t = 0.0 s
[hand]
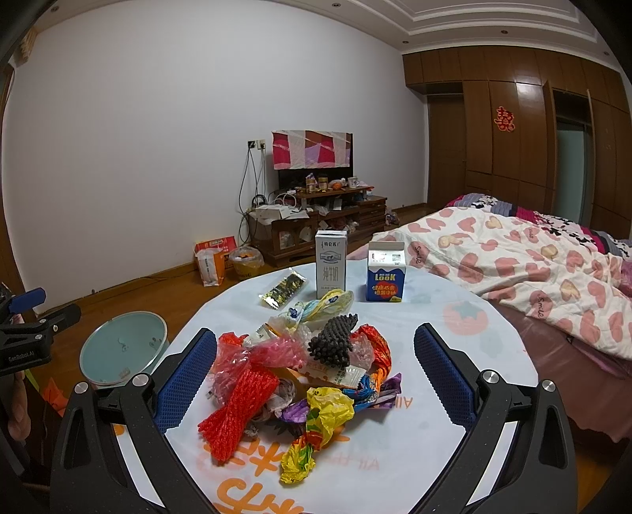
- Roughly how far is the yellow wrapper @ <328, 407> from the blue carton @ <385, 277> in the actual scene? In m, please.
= 0.30
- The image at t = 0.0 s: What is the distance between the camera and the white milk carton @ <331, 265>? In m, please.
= 0.45
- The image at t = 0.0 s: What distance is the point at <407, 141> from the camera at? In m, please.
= 3.31
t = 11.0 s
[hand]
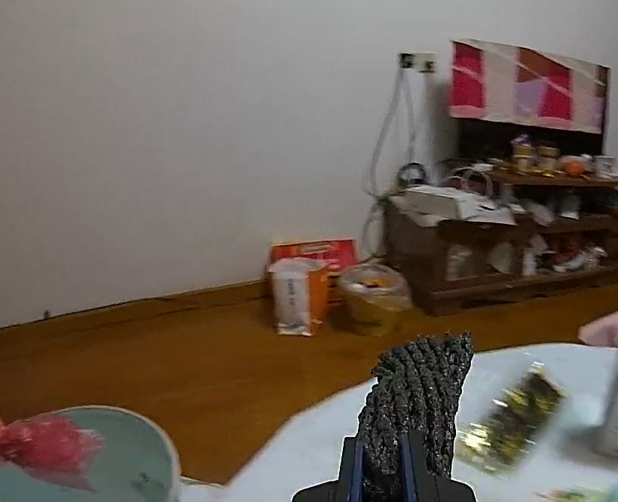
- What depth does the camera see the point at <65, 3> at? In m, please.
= 1.54
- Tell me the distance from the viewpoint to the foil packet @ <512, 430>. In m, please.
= 0.28
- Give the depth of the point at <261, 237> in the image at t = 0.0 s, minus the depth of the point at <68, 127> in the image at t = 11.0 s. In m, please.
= 0.35
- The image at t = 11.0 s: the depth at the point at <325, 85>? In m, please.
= 1.92
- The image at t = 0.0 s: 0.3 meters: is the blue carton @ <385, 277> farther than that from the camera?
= yes
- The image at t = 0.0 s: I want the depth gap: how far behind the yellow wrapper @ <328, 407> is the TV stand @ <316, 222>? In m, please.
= 1.96
